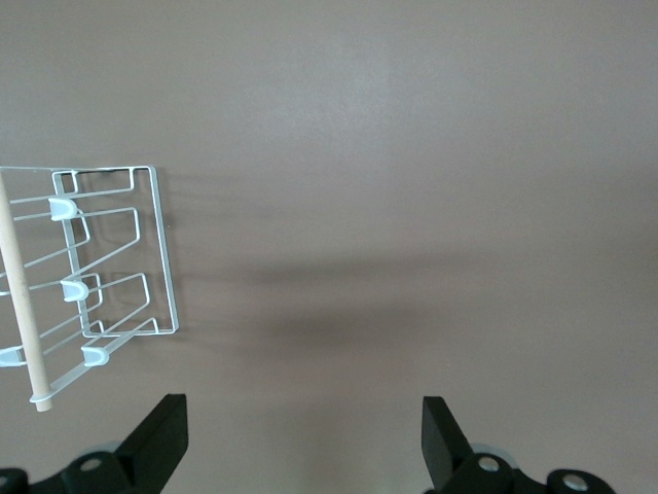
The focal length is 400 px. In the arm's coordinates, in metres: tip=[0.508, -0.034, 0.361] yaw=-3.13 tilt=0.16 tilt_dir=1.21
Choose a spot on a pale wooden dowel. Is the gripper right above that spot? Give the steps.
Pale wooden dowel: at (12, 257)
Going straight down, the gripper lands at: (340, 233)
Error right in the image ~ -0.298 m
Error up in the image ~ 0.014 m (measured parallel to the ground, though from here the point appears below the landing spot)
Image right, in the arm's axes = (cos(yaw), sin(yaw)) = (cos(-3.13), sin(-3.13)) = (-1.000, -0.012)
Image up, in the arm's axes = (-sin(yaw), cos(yaw)) = (0.012, -1.000)
Move = error right * image right + error up * image up = -0.298 * (-1.000, -0.012) + 0.014 * (0.012, -1.000) = (0.298, -0.010) m
New position = tip + move = (0.508, -0.034) + (0.298, -0.010) = (0.806, -0.044) m
Length of the move = sqrt(0.298**2 + (-0.010)**2) = 0.298 m
Lined up (within 0.02 m)? 0.298 >= 0.02, so no
